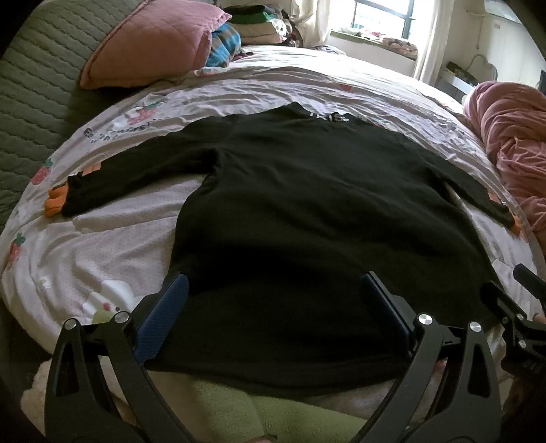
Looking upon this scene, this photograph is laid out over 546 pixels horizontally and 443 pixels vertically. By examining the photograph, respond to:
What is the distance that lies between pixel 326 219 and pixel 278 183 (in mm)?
74

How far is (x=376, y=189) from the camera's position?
0.874ft

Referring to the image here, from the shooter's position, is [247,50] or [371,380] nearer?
[371,380]

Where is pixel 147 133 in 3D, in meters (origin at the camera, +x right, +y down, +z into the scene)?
(-0.243, -0.162, 0.333)

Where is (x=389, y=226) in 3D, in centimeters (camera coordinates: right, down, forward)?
(13.5, 1.0, 21.6)

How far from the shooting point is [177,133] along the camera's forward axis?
32.8 cm

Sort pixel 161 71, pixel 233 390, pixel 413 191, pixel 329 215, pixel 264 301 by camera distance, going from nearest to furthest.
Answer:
1. pixel 233 390
2. pixel 264 301
3. pixel 329 215
4. pixel 413 191
5. pixel 161 71

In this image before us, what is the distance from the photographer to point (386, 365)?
0.12 metres

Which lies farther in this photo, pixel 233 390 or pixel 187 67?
pixel 187 67

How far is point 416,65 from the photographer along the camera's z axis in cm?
173.1

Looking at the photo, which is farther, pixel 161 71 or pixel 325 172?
pixel 161 71

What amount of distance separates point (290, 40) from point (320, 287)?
2.06 metres

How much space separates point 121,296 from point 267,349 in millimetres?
141

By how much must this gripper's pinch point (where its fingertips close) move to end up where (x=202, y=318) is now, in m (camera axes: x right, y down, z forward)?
(-0.056, 0.046, 0.017)

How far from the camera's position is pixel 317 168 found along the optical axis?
287mm

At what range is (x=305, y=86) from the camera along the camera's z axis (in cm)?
52.7

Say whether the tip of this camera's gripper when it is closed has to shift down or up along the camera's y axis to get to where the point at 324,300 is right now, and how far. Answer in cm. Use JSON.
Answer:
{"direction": "down", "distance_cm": 3.5}

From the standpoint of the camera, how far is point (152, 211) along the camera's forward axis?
0.22 m

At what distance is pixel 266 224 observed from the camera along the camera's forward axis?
20.7cm

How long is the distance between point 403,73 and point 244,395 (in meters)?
3.31

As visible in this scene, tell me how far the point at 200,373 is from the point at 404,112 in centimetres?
75.0

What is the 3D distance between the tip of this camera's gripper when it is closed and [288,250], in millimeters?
63

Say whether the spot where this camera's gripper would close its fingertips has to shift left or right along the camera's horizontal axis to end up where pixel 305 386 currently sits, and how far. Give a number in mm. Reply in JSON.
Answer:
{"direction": "right", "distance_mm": 23}

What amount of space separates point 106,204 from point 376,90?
90.0 cm

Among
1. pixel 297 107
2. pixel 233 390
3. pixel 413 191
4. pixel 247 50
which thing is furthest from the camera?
pixel 247 50

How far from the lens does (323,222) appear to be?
0.22m

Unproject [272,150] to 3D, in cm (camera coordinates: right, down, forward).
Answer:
(0.0, -10.2, 30.9)
